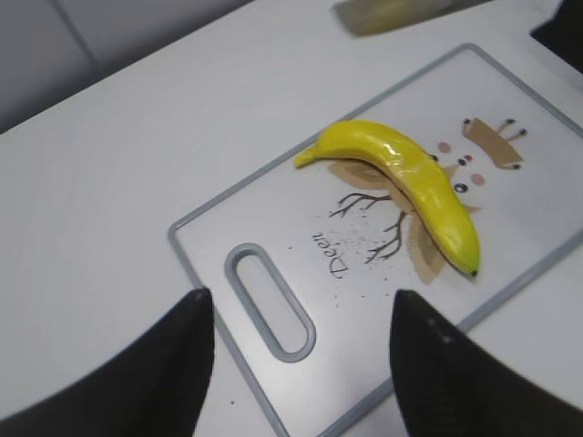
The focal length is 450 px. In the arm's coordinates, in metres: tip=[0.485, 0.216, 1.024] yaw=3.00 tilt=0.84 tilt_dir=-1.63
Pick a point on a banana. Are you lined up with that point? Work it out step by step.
Banana: at (369, 141)
Where the gripper would land if lowered vertically: (329, 399)
Gap right in the image ≈ 0.043 m
Gap up in the image ≈ 0.208 m
Image right, in the arm's axes = (cos(yaw), sin(yaw)) = (cos(3.00), sin(3.00)) = (-0.990, 0.141)
Image up, in the arm's axes = (-sin(yaw), cos(yaw)) = (-0.141, -0.990)
Move = gap right · image right + gap up · image up = 0.043 · (-0.990, 0.141) + 0.208 · (-0.141, -0.990) = (-0.072, -0.200) m
New position = tip + move = (0.485, 0.216) + (-0.072, -0.200) = (0.413, 0.016) m
Distance to move = √((-0.072)² + (-0.200)²) = 0.213 m
Lined up (within 0.02 m)? 0.213 ≥ 0.02, so no
